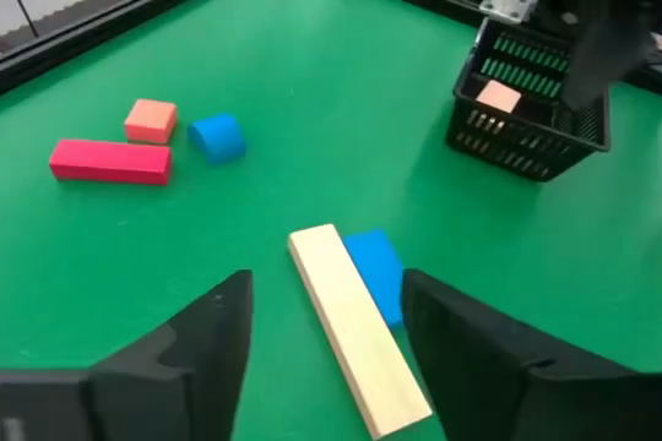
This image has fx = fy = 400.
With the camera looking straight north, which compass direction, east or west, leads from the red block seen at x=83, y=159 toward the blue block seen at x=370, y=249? east
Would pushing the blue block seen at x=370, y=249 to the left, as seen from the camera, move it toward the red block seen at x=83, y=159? yes
